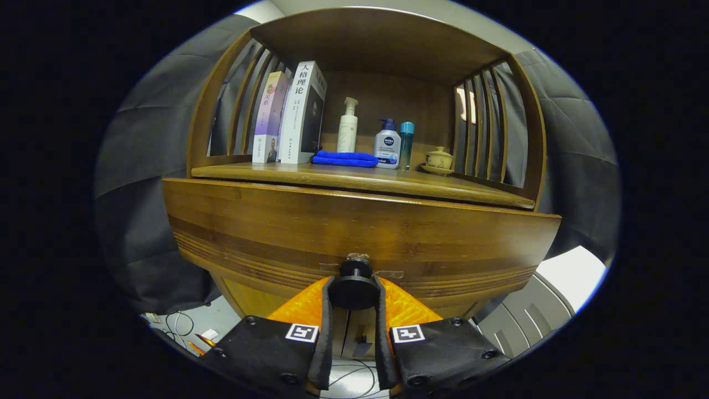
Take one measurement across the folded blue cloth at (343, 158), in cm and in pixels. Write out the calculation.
Real size ≈ 13.5 cm
Edge pixels: (313, 156), (378, 161)
Size in the image = sqrt((378 - 313)^2 + (161 - 156)^2) = 65 px
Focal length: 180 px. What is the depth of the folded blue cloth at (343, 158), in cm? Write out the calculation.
Depth = focal length * real size / size in the image = 180 * 13.5 / 65 = 37.4 cm
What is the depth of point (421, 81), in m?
0.438
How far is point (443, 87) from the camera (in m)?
0.438
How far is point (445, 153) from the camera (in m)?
0.420
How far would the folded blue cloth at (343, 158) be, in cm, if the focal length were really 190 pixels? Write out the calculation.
Depth = focal length * real size / size in the image = 190 * 13.5 / 65 = 39.5 cm
